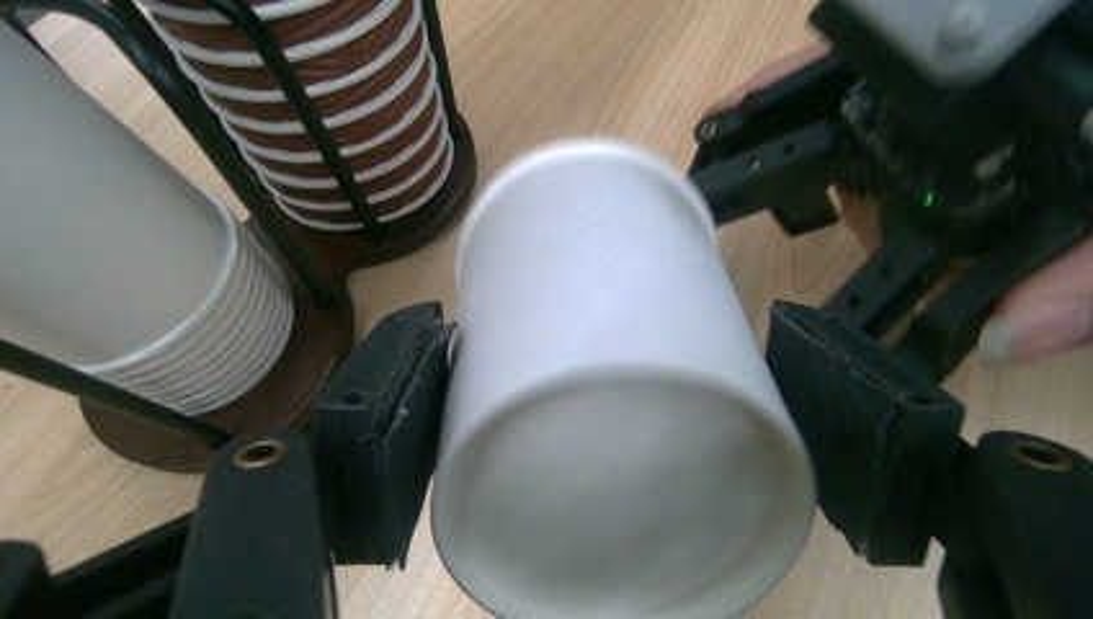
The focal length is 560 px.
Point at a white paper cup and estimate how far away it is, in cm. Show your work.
Position in the image: (625, 496)
Opposite edges: (452, 380), (772, 380)
Size in the image = 772 - 452 = 320 px
Real size ~ 4.4 cm
Depth = focal length * real size / size in the image = 560 * 4.4 / 320 = 7.7 cm
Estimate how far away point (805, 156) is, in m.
0.158
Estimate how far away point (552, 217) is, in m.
0.092
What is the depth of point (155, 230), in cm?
15.8
